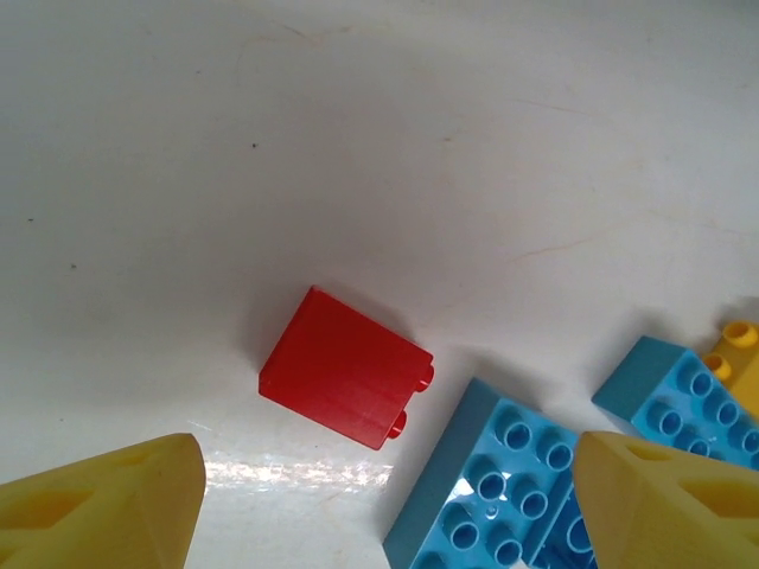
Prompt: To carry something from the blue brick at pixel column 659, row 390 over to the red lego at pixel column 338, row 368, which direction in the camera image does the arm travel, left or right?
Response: left

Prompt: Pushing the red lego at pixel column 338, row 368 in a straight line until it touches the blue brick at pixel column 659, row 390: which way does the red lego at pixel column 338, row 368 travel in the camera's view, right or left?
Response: right

